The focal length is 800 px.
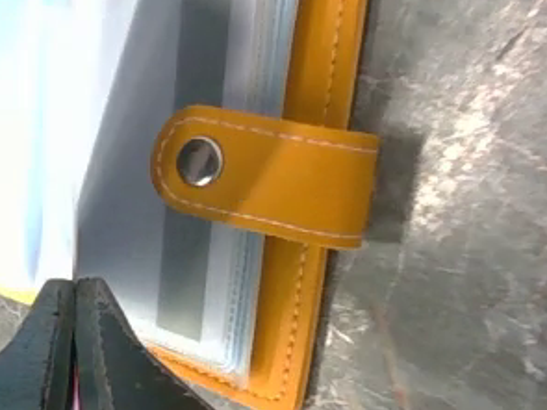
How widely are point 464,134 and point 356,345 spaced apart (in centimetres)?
4.7

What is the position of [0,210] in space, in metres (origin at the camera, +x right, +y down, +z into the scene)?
(-0.075, 0.002, 0.211)

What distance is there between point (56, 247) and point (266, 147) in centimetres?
7.7

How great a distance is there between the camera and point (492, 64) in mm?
153

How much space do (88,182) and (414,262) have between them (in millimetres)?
80

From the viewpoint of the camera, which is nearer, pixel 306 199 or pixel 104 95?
pixel 306 199

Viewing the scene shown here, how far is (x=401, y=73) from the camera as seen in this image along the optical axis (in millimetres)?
162

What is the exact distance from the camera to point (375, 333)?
0.168m

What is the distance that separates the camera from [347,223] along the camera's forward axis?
154 millimetres

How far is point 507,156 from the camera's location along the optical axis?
0.501 ft

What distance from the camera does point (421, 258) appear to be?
16.2 centimetres

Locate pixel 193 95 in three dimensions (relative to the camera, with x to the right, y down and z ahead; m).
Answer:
(-0.018, -0.024, 0.175)

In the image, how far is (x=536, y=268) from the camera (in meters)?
0.152

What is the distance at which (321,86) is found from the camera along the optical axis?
0.535 ft

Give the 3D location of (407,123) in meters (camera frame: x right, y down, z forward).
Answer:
(0.024, -0.016, 0.162)

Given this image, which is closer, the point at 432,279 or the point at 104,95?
the point at 432,279

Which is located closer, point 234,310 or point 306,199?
point 306,199

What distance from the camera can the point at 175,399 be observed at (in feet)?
0.288

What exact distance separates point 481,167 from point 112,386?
0.090 metres
